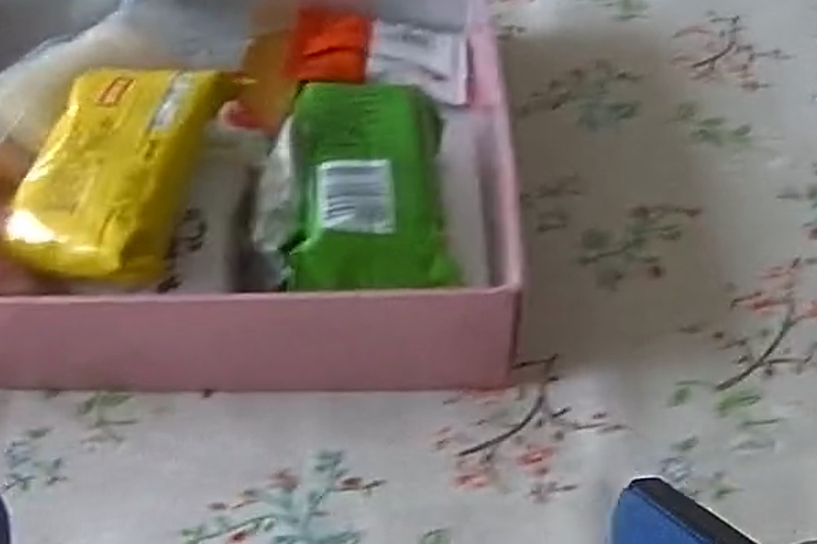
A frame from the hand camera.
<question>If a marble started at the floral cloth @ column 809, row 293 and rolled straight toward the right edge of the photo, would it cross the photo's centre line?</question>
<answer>No</answer>
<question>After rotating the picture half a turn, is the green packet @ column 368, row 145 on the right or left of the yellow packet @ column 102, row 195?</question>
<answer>Left</answer>
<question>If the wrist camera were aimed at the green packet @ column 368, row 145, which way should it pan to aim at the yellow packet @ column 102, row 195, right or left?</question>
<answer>Left</answer>
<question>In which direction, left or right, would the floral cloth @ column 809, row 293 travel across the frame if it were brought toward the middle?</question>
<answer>Left</answer>
